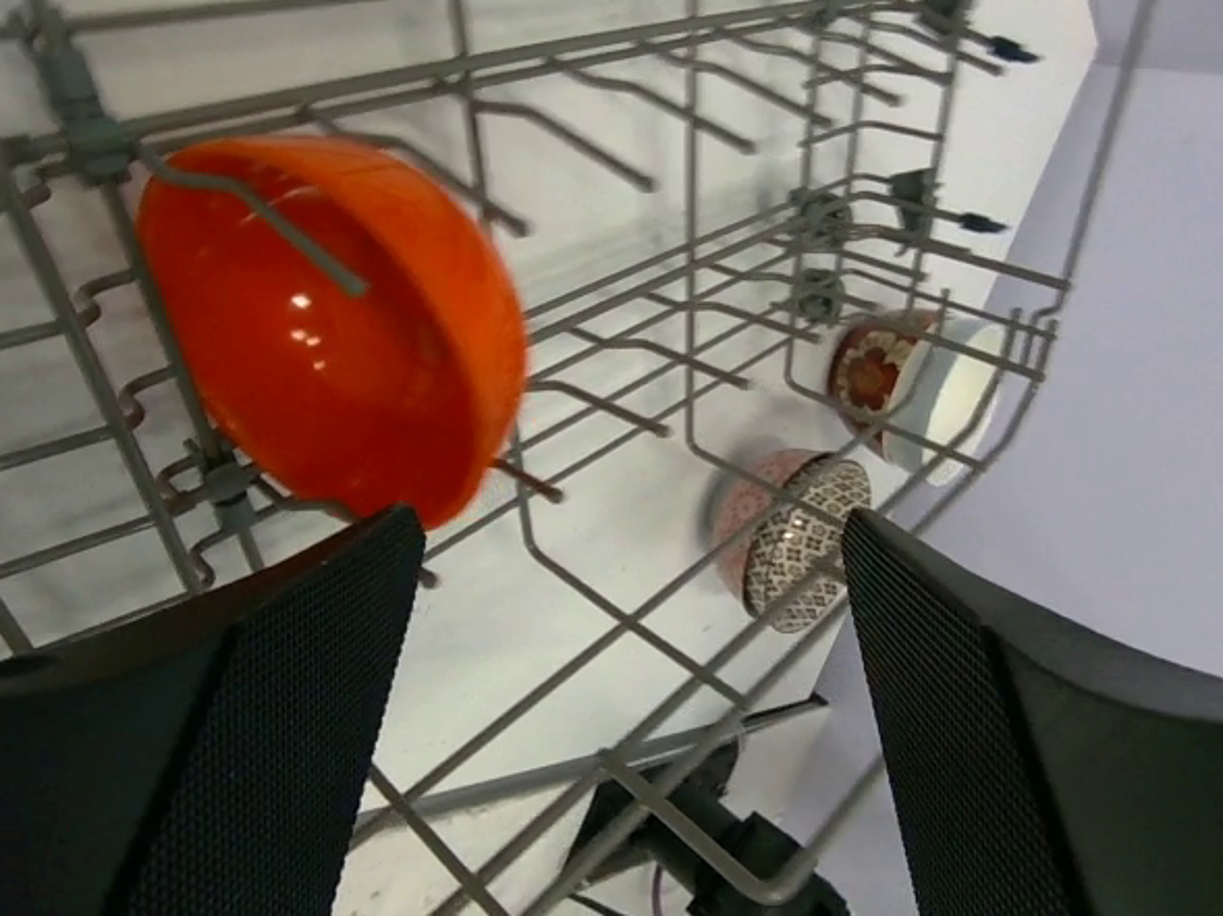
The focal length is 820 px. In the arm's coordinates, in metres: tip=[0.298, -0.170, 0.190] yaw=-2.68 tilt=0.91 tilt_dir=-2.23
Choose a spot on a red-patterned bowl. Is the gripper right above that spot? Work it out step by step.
Red-patterned bowl: pixel (881, 368)
Spot straight below the gripper: (274, 318)
Offset right in the image ≈ 0.378 m
Offset up in the image ≈ -0.151 m
Image right, in the arm's axes = (cos(yaw), sin(yaw)) = (cos(-2.68), sin(-2.68)) = (-0.895, -0.445)
Image up, in the arm's axes = (-sin(yaw), cos(yaw)) = (0.445, -0.895)
Move = offset right × image right + offset up × image up = 0.378 × (-0.895, -0.445) + (-0.151) × (0.445, -0.895) = (-0.406, -0.033) m
Goal = tip + move = (0.298, -0.170) + (-0.406, -0.033) = (-0.108, -0.203) m
Distance to move = √((-0.406)² + (-0.033)²) = 0.407 m
Lined up (within 0.02 m)? 0.407 ≥ 0.02, so no
